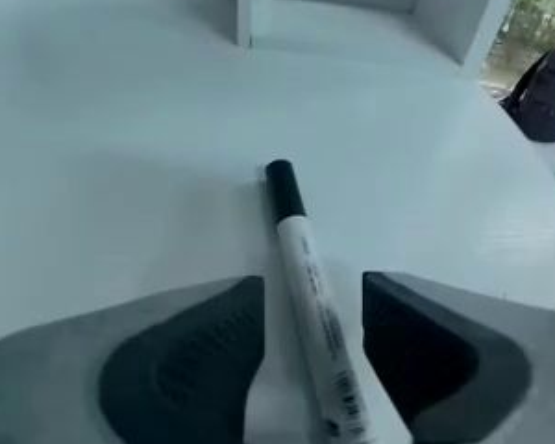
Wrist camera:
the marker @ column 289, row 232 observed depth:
5.2 inches.
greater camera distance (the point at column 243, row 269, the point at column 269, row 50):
The point at column 269, row 50.
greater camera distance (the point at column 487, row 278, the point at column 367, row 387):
The point at column 487, row 278.
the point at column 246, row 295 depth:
4.0 inches.
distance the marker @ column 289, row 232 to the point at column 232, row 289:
1.7 inches.
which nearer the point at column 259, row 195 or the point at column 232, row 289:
The point at column 232, row 289.
